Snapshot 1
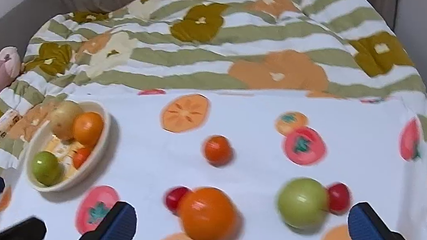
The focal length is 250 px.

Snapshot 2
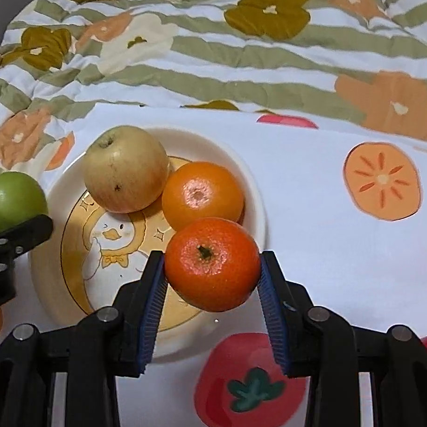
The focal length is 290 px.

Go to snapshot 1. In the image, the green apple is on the right.
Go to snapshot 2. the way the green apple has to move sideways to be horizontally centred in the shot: right.
